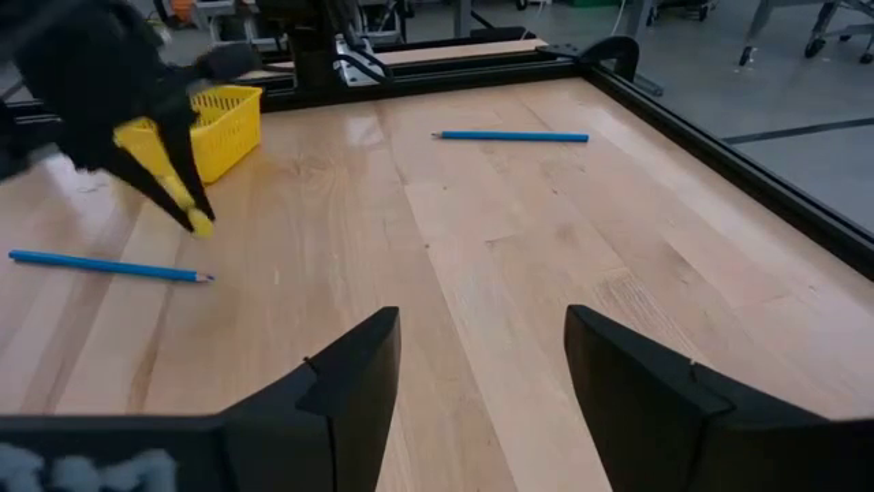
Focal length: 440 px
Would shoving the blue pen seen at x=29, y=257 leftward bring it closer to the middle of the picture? No.
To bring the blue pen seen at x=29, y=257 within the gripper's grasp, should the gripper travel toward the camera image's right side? No.
